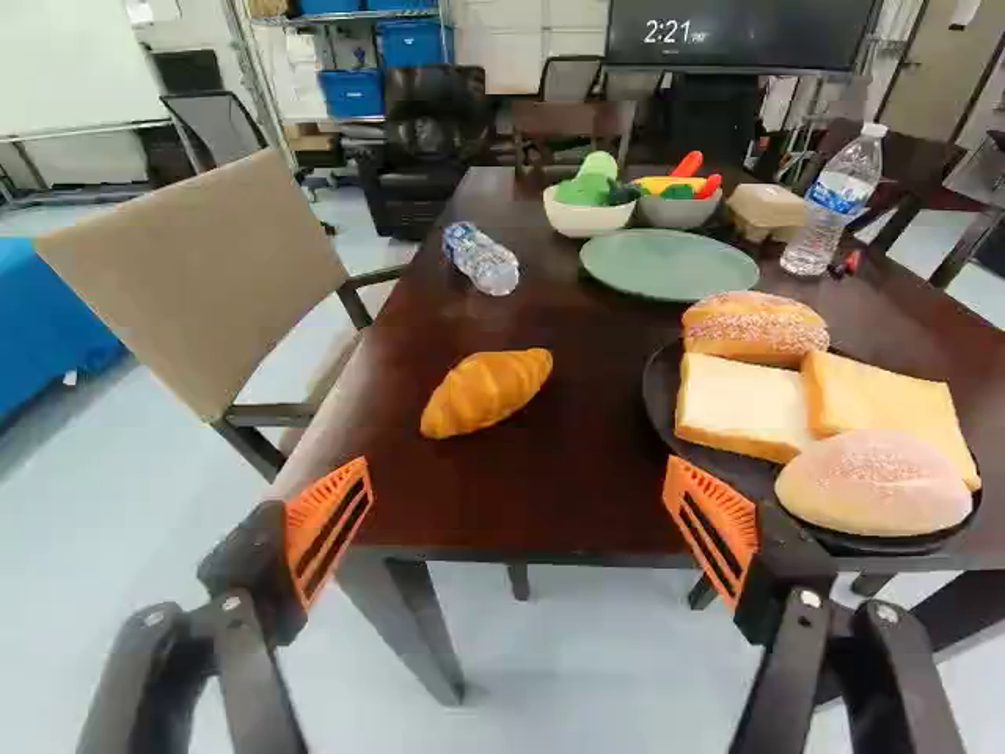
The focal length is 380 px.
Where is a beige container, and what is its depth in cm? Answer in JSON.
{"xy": [767, 211], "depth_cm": 62.5}
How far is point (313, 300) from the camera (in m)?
0.75
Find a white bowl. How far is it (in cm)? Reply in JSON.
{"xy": [578, 217], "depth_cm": 62.5}
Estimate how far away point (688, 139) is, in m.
2.83
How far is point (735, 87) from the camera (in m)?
2.59
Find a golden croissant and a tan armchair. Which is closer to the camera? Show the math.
Golden croissant: at (489, 393), depth ≈ 31.0 cm
Tan armchair: at (190, 267), depth ≈ 50.2 cm
Depths: 31.0 < 50.2
Answer: golden croissant
